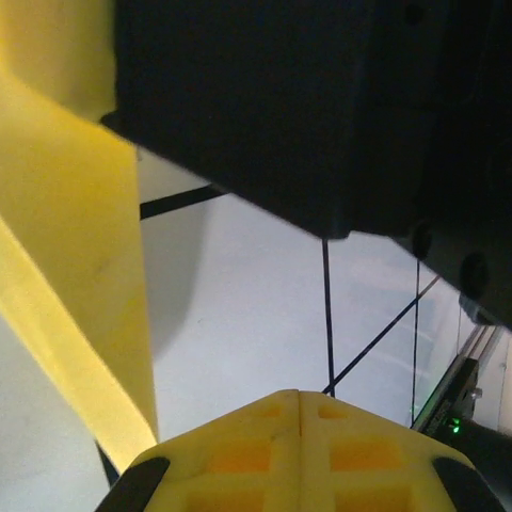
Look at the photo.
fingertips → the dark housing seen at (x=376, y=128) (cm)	6.3
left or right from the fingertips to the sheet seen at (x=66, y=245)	left
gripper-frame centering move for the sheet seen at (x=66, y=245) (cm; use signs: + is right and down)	(-4.7, -3.6)
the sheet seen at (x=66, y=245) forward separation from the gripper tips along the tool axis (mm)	10
